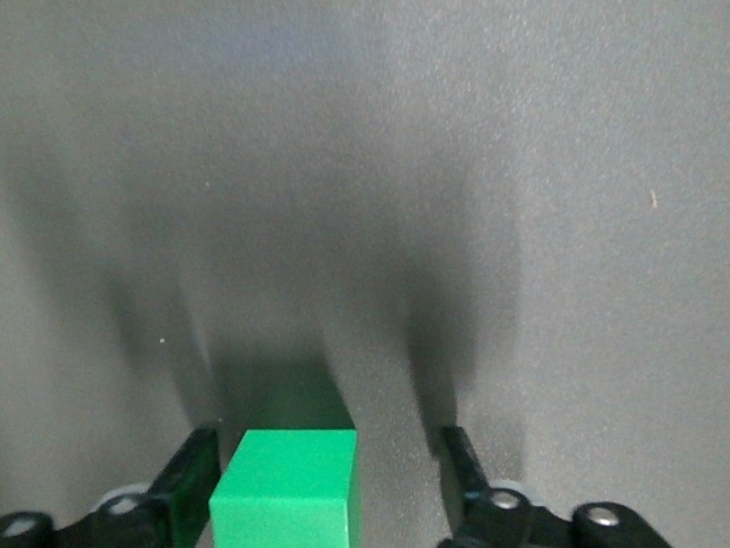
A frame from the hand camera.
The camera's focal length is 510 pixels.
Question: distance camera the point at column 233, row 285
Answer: 14.3 centimeters

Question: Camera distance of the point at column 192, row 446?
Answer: 14.2 centimeters

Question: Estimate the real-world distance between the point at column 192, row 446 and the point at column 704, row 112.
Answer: 16.2 centimeters

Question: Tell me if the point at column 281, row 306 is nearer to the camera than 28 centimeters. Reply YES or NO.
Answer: YES

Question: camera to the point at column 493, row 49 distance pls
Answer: 12.7 centimeters

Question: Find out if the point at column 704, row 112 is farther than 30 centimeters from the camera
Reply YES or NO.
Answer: NO

